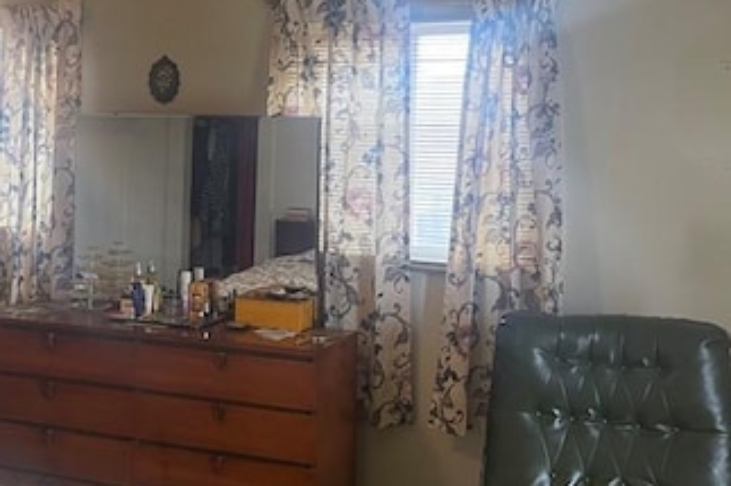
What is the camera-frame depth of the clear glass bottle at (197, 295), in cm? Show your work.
Opposite edges: (200, 267), (198, 323)
Physical size across the line of sight ≈ 22.5 cm
Apparent size = √((200 − 198)² + (323 − 267)²) = 56 px
Focal length ≈ 1050 px
Distance = focal length × physical size / apparent size = 1050 × 22.5 / 56 = 421.9 cm
